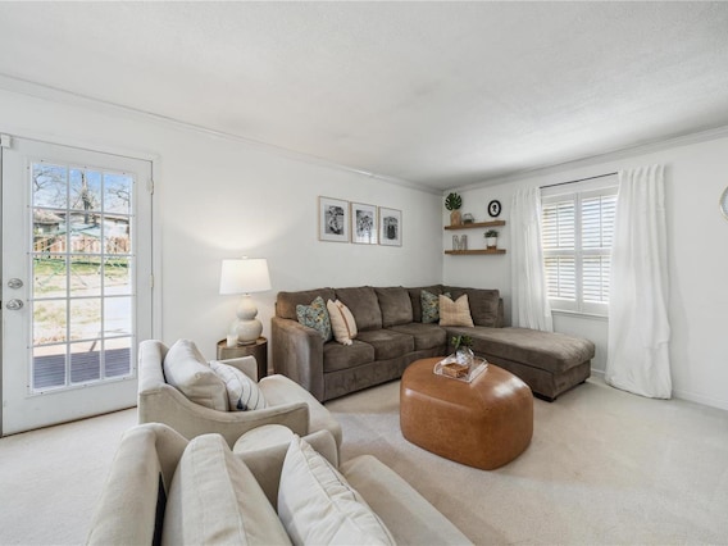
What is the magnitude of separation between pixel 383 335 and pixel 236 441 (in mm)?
2170

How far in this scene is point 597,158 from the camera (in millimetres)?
3381

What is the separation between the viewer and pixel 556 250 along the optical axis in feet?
12.4

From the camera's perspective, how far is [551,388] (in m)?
2.75

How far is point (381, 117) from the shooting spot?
8.56 ft

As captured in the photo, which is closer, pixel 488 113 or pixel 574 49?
pixel 574 49

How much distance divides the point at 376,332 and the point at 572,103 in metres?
2.73

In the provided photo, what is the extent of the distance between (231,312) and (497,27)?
305 cm

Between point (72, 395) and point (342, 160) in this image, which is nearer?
point (72, 395)

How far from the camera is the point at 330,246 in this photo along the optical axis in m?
3.88

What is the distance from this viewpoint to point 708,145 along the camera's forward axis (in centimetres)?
274

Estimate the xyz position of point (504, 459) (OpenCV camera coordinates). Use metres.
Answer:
(0.87, 1.16, 1.91)

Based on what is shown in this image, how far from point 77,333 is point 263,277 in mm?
1425

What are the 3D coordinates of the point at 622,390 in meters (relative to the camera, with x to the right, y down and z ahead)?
(2.59, 1.17, 3.06)

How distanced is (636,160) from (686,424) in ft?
8.10

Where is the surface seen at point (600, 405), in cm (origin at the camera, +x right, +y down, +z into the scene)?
(210, 117, 271)

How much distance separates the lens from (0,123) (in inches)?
85.9

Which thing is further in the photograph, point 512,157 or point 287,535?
point 512,157

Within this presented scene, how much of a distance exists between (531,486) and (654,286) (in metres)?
2.47

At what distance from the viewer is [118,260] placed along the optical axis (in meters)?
2.59

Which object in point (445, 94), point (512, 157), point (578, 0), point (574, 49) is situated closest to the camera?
point (578, 0)

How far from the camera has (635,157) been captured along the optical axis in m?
3.13

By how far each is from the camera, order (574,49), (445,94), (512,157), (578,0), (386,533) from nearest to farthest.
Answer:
(386,533) < (578,0) < (574,49) < (445,94) < (512,157)
